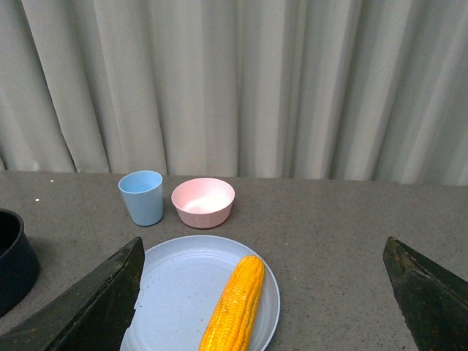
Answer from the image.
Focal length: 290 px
Question: What's the approach distance from the fingertips to the yellow corn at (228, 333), in meters? Roughly is fine.
Answer: 0.11 m

Question: Right or left: which way to slide the gripper toward the yellow corn?
Answer: Left

